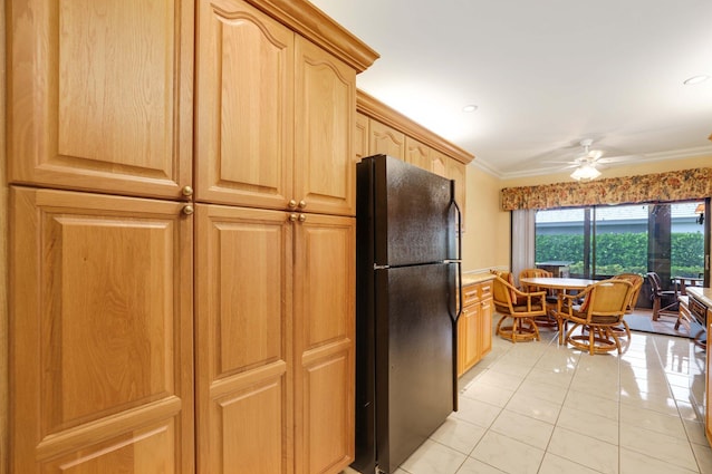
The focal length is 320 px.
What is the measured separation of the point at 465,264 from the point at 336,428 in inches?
148

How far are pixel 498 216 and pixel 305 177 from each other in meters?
5.44

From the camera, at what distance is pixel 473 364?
10.1 ft

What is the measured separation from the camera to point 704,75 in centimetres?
242

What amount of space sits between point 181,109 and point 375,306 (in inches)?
48.9

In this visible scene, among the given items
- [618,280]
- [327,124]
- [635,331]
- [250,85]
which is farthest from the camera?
[635,331]

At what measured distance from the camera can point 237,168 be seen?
118 centimetres

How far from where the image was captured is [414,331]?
1887mm

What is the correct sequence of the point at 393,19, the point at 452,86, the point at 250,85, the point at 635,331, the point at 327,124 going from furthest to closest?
the point at 635,331 > the point at 452,86 > the point at 393,19 > the point at 327,124 > the point at 250,85

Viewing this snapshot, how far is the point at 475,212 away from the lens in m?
5.12

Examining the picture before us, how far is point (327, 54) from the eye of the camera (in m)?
1.53

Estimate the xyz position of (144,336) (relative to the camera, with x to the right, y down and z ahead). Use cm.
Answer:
(-65, 31, 97)

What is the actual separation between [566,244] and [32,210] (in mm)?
6561

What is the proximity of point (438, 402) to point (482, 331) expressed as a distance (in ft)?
4.51

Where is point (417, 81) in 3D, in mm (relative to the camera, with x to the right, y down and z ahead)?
(509, -1274, 2603)

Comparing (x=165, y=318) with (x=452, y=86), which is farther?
(x=452, y=86)

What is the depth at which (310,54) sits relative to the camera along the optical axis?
1.44 metres

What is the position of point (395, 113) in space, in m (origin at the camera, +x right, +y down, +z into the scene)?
(0.31, -0.96, 2.45)

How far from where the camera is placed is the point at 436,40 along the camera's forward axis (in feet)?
6.74

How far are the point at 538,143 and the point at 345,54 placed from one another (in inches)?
141

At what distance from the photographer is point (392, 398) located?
1.71 metres

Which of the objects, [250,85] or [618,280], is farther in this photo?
[618,280]

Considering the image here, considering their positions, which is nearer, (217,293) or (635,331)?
(217,293)
